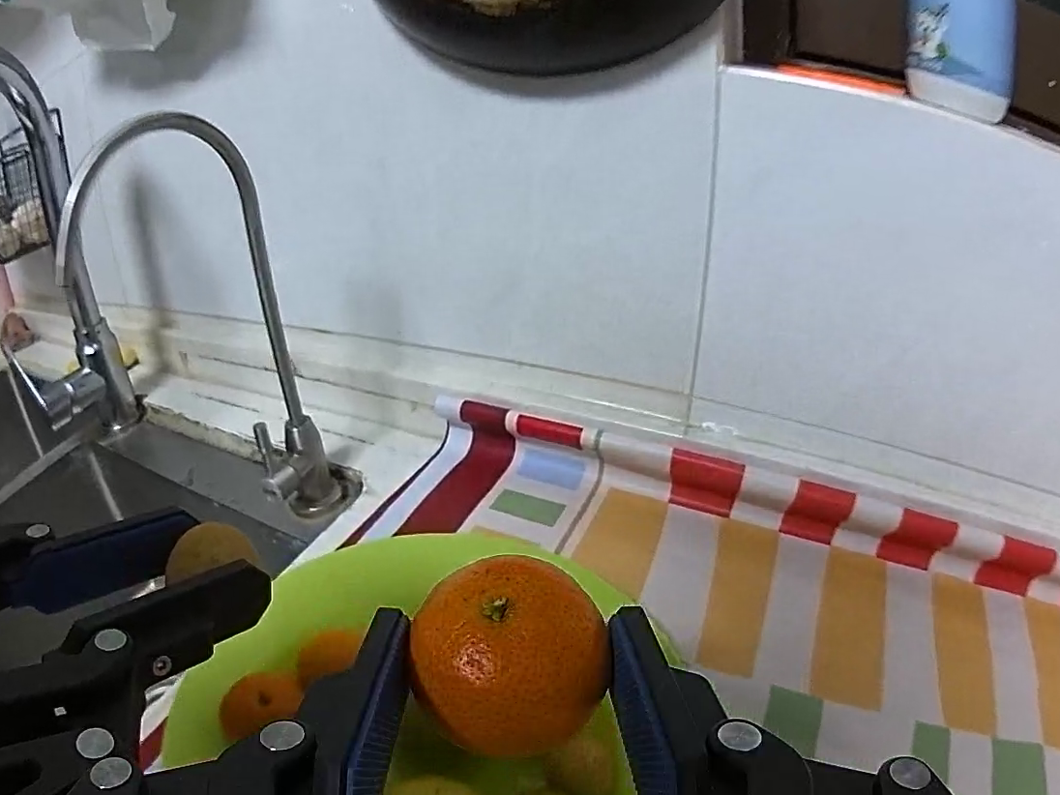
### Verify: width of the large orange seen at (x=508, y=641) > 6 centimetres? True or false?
False

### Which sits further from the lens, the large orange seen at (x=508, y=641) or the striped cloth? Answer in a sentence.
The striped cloth is farther.

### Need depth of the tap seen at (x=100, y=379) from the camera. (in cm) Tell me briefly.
Estimated at 45 centimetres.

